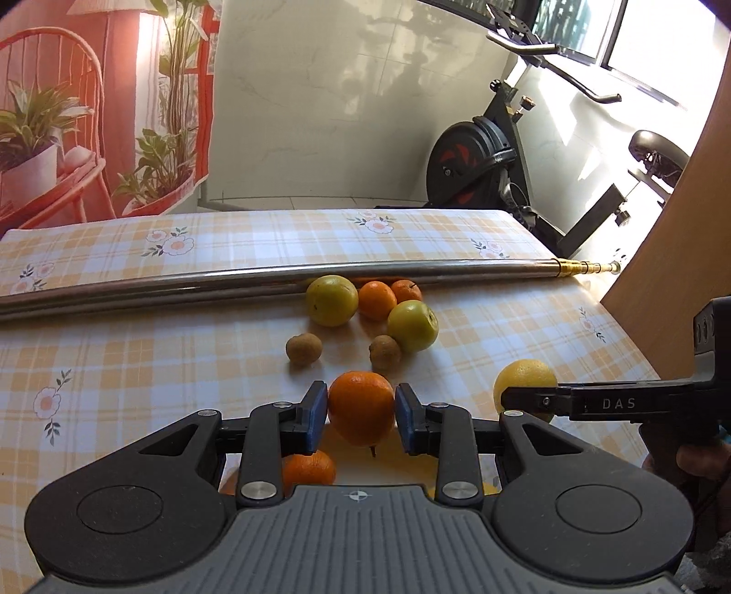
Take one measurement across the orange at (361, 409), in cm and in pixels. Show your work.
True size ≈ 3.4 cm
Opposite edges: (361, 371), (361, 446)
Apparent size = 446 - 371 = 75 px
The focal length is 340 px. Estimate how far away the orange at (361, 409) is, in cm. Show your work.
Distance = focal length · true size / apparent size = 340 · 3.4 / 75 = 15.4 cm
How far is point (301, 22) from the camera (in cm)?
91.0
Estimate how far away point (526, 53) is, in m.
0.653
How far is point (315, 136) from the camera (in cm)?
128.8
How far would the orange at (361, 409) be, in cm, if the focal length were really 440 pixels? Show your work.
Distance = focal length · true size / apparent size = 440 · 3.4 / 75 = 19.9 cm
